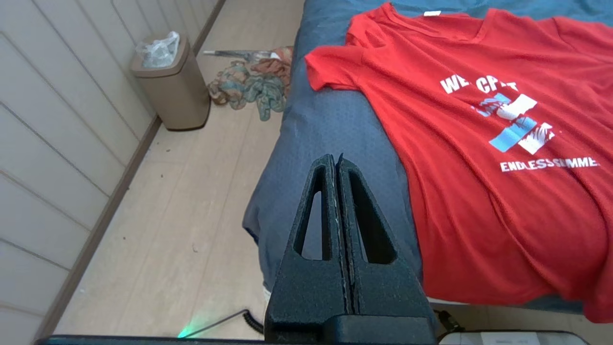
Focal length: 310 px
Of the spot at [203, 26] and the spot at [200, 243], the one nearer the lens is the spot at [200, 243].
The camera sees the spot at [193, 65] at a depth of 1.198 m.
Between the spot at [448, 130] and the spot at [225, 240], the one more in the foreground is the spot at [448, 130].
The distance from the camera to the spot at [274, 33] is 1.611 m.
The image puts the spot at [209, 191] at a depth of 1.158 m.
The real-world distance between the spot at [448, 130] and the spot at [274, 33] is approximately 1.421 m.
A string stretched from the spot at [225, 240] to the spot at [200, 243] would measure 0.086 m.
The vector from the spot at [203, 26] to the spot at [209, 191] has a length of 0.964 m.
